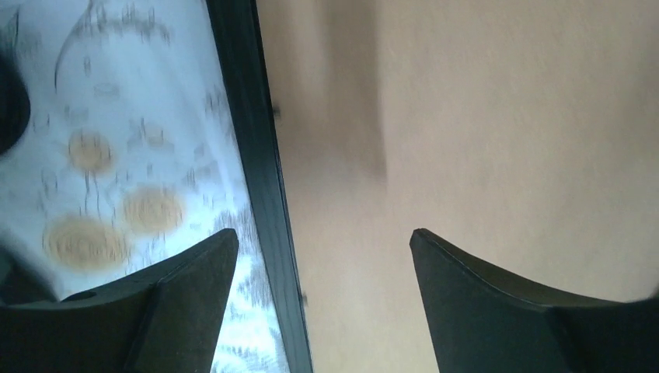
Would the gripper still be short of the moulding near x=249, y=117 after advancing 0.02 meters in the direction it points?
Yep
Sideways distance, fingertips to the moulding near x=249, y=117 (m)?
About 0.035 meters left, I think.
